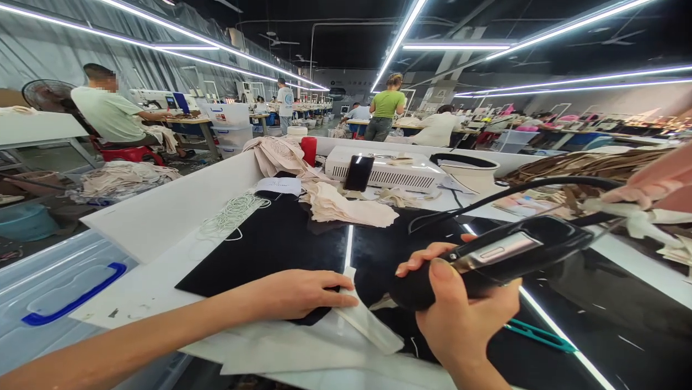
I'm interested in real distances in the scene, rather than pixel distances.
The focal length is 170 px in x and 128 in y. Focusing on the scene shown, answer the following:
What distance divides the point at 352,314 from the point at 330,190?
12.59 inches

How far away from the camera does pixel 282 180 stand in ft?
1.660

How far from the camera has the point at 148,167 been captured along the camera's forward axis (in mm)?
1031

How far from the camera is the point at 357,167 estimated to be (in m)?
0.592

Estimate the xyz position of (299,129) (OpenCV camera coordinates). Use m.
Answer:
(-0.203, -0.375, 0.718)

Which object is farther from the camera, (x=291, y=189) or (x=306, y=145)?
(x=306, y=145)

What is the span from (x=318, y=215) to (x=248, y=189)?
11.10 inches

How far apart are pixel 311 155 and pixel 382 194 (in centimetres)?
35.4

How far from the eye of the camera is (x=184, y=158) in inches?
79.44

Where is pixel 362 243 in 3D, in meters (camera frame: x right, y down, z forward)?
(0.090, 0.398, 1.093)

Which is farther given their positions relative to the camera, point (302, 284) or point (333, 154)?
point (333, 154)

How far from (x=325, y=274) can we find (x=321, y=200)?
20.4 centimetres

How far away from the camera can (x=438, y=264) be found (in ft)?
0.521

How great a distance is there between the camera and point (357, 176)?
59.9 centimetres

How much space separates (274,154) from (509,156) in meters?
1.011

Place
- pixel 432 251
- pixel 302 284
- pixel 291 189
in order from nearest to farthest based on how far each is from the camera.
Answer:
pixel 432 251 → pixel 302 284 → pixel 291 189

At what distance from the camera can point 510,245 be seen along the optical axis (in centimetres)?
14.3

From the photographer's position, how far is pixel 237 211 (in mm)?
401

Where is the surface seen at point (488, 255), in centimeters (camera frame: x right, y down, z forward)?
(10.0, 5.7, 14.6)

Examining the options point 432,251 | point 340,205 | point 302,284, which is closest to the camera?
point 432,251

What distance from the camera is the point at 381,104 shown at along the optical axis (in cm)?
232.1

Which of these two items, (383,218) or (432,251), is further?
(383,218)

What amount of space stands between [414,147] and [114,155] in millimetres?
2689
